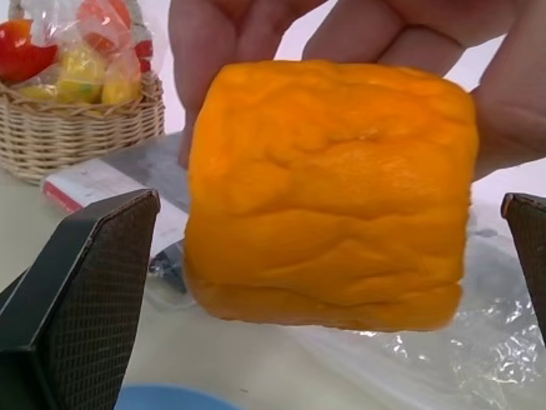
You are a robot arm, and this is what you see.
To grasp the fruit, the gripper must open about 54 millimetres.
